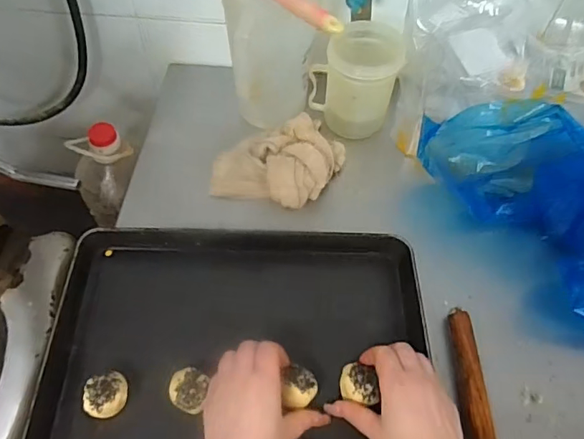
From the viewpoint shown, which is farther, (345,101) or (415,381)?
(345,101)

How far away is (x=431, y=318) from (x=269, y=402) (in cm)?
23.5

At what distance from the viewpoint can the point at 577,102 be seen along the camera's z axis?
60.4 cm

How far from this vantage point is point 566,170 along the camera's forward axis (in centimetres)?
58.0

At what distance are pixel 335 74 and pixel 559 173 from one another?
296mm

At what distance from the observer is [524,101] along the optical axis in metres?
0.54

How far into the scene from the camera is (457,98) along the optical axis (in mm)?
624

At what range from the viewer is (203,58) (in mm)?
802

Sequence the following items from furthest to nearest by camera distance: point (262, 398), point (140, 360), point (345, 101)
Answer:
point (345, 101)
point (140, 360)
point (262, 398)

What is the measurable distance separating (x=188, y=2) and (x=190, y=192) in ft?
0.94

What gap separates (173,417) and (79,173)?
47.5 cm

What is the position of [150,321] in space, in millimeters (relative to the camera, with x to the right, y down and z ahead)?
(-168, 121, 582)

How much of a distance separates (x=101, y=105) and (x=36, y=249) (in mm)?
294

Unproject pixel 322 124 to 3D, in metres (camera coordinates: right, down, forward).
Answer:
(0.044, -0.141, 0.732)

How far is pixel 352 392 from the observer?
19.71 inches

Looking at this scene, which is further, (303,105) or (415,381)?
(303,105)

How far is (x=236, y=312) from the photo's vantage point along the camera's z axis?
595mm

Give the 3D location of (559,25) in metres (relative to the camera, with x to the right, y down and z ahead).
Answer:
(0.371, -0.270, 0.697)

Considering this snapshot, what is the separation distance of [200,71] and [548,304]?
0.60m

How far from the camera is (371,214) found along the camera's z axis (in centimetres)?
67.3

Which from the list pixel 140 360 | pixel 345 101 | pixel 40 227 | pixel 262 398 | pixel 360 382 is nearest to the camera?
pixel 262 398

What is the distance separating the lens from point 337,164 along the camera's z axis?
0.68m

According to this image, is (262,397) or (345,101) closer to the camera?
(262,397)
